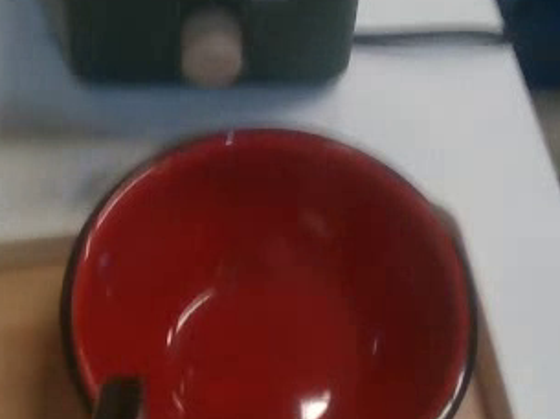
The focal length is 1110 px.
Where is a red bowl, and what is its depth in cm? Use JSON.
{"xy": [263, 272], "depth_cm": 47.5}
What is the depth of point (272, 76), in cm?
53.0
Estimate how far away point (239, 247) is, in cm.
47.3
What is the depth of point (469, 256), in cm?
49.3
